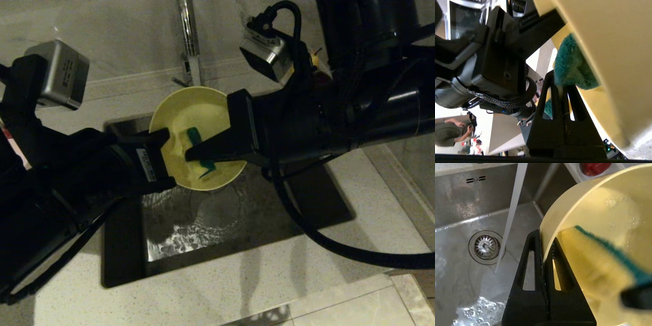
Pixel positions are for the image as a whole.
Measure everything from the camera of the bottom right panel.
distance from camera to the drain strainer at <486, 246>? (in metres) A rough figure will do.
Estimated at 0.56 metres.
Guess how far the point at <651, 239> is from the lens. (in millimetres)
Roughly 174 millimetres.
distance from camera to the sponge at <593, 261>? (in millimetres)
Around 177 millimetres.
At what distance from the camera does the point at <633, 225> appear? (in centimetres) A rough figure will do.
18 centimetres from the camera.
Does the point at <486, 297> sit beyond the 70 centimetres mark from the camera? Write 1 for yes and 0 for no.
0
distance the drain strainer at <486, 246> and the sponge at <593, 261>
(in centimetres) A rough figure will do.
That's roughly 44 centimetres.
